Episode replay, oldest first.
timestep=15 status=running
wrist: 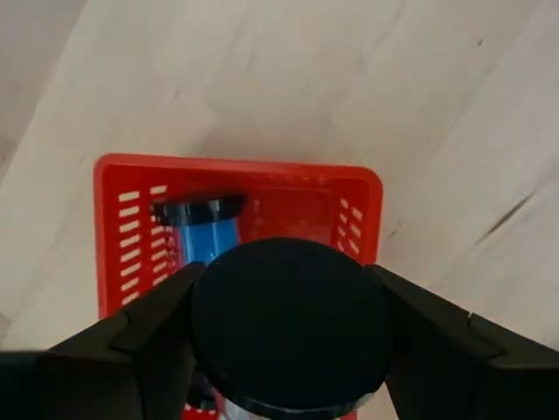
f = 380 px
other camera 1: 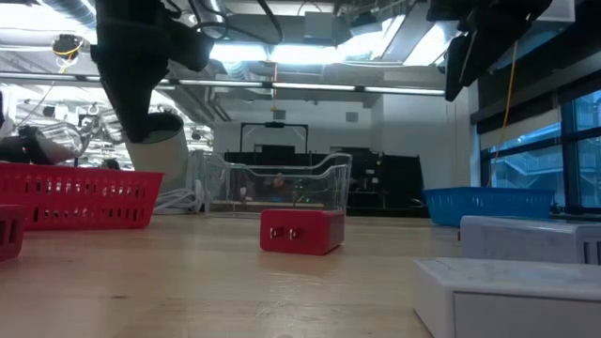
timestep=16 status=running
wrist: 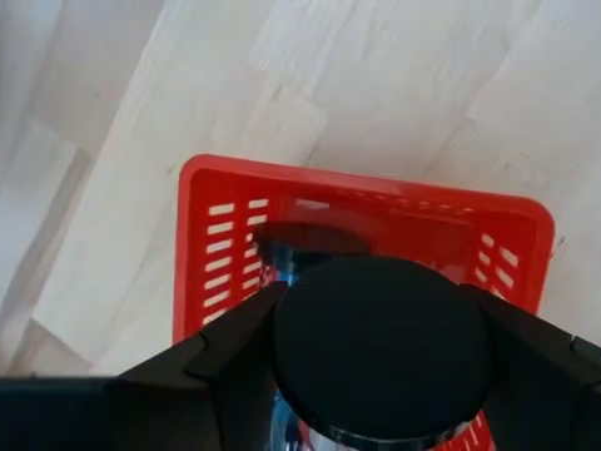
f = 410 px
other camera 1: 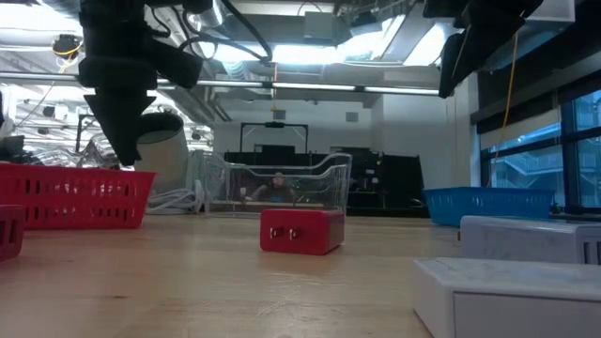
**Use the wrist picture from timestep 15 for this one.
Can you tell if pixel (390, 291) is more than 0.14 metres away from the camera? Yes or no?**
No.

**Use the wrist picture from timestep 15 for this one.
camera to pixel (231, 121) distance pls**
0.196 metres.

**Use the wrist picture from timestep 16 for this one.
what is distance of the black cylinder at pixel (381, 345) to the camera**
0.081 metres.

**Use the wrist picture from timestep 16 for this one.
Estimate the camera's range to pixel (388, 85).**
0.166 metres.

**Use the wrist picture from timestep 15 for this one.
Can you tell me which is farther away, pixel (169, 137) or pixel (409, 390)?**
Pixel (169, 137).

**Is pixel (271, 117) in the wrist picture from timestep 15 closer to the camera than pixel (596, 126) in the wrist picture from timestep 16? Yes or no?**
No.

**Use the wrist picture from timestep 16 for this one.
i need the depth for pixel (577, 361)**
0.062 metres.

